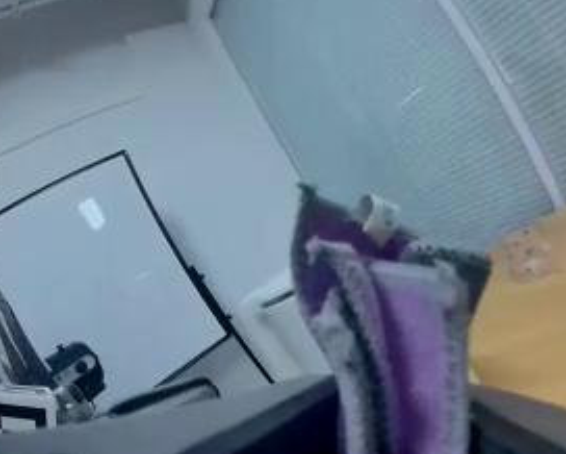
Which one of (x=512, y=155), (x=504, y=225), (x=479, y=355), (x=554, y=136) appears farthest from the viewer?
(x=504, y=225)

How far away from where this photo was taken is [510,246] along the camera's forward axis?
0.450 metres

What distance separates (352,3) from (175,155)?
3.916ft

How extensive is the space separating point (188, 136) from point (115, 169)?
0.533 meters

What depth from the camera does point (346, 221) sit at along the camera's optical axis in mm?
94

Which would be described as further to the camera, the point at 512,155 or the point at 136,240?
the point at 136,240

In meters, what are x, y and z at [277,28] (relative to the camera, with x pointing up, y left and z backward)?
(0.863, 0.067, -1.271)

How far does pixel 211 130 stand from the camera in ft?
5.927

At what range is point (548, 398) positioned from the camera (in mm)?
229

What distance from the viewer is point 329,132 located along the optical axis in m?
1.295

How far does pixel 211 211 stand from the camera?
5.595 ft

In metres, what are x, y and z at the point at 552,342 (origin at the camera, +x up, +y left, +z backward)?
(-0.157, -0.329, -0.288)

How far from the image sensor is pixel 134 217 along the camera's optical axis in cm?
132.9

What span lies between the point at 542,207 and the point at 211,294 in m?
1.259

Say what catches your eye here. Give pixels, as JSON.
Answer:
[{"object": "cloth", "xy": [386, 392]}]

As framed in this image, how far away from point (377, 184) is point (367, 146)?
0.157 m

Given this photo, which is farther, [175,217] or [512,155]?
[175,217]

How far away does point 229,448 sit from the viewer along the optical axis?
0.064 m
